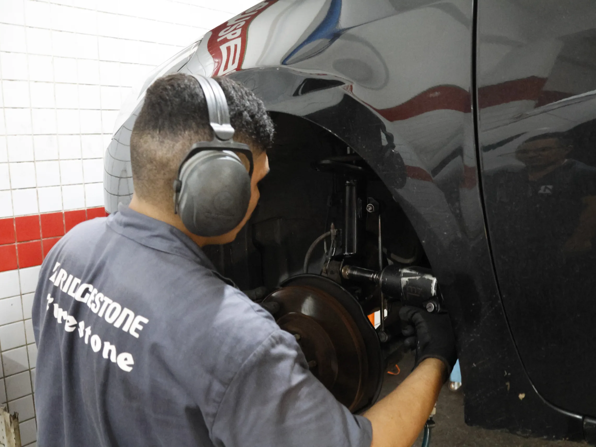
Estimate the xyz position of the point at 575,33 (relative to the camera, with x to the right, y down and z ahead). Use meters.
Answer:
(0.36, -0.24, 0.59)

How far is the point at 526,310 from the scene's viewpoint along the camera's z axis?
662mm

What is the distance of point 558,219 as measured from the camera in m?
0.62

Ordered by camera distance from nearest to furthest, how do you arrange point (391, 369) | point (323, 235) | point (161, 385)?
1. point (161, 385)
2. point (323, 235)
3. point (391, 369)

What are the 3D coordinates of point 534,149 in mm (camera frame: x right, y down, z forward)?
(320, -100, 618)

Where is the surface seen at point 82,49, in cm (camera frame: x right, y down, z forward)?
(-98, -80, 210)

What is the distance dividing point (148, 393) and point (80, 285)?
229 mm

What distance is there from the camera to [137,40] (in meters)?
2.30

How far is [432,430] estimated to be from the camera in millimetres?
1724

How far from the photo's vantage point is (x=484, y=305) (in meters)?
0.69

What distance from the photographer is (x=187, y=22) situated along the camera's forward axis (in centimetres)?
248

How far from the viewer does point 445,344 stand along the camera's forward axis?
35.0 inches

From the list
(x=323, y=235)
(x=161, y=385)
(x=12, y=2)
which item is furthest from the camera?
(x=12, y=2)

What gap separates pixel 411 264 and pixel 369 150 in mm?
456

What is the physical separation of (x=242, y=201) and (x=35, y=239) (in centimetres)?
177

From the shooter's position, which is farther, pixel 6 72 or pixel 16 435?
pixel 6 72

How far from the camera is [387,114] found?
72cm

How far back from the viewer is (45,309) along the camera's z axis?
0.83 metres

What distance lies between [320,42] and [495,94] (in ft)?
1.04

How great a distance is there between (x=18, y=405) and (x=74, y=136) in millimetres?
1220

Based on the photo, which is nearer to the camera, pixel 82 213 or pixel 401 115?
pixel 401 115

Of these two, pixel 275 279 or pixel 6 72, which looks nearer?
pixel 275 279

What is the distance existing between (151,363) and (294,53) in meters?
0.58
